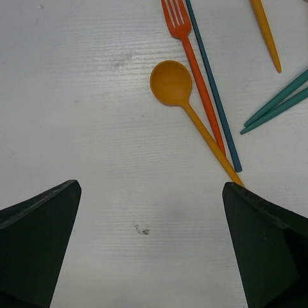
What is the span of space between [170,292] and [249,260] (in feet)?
0.72

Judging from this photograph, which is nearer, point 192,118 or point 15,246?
point 15,246

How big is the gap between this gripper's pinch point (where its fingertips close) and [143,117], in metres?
0.13

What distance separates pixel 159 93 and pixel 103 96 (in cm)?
6.3

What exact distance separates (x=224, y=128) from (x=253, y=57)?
0.08m

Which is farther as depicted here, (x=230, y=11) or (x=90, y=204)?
(x=90, y=204)

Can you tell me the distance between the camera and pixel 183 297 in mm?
288

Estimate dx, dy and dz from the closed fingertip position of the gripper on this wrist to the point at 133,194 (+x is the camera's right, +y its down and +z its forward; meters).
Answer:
(-0.021, 0.025, 0.132)

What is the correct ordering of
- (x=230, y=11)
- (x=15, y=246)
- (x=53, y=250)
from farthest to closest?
(x=230, y=11) → (x=53, y=250) → (x=15, y=246)

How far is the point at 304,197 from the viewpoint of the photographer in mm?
258

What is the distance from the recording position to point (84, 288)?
0.30 metres

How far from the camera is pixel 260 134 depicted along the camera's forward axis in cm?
25.7

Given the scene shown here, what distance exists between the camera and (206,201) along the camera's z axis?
272 millimetres

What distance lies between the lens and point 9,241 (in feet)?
0.27

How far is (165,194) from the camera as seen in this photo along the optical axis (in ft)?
0.91

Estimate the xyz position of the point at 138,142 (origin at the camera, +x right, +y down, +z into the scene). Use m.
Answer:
(-0.017, -0.013, 0.273)

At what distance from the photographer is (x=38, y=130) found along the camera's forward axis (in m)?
0.29

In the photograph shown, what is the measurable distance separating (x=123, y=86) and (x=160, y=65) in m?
0.05

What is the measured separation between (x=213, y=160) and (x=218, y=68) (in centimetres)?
9.5

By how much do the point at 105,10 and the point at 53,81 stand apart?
0.09 metres

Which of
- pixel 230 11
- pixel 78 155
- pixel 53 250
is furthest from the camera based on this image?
pixel 78 155

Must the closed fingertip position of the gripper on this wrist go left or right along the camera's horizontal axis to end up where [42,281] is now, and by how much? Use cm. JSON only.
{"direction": "left", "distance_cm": 4.5}

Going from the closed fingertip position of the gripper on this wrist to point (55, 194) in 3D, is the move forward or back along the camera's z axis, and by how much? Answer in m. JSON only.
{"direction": "back", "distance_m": 0.030}

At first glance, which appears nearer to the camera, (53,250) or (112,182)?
(53,250)

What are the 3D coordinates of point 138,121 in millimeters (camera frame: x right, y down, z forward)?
(-16, -35, 271)

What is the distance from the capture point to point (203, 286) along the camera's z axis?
283 millimetres

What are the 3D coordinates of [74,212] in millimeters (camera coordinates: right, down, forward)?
(-46, 34, 145)
